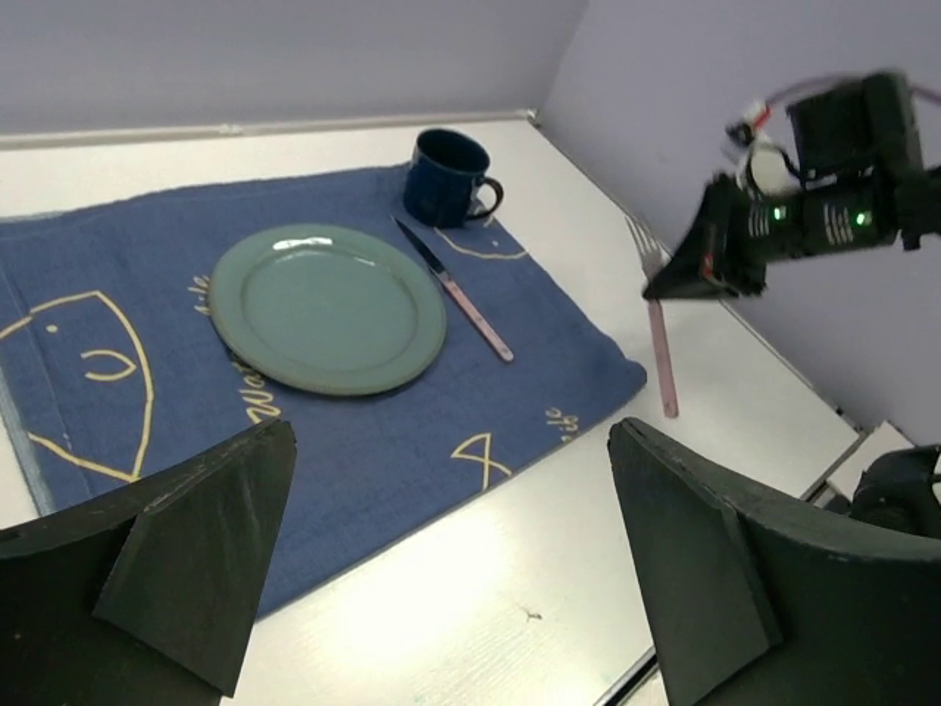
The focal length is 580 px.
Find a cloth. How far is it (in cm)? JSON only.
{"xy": [125, 383], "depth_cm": 43.0}
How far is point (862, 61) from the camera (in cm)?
65.5
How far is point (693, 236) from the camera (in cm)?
51.3
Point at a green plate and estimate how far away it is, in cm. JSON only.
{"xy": [331, 312], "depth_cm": 54.3}
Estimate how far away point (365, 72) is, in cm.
76.5
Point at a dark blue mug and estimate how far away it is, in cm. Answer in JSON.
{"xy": [449, 168], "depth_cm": 63.7}
